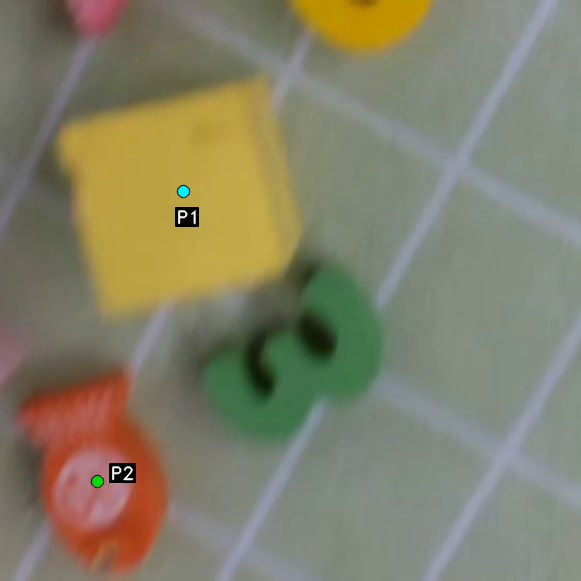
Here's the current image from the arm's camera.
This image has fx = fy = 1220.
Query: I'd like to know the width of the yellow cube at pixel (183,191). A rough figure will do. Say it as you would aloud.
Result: Four centimetres.
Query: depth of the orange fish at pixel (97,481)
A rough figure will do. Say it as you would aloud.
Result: Twenty-five centimetres.
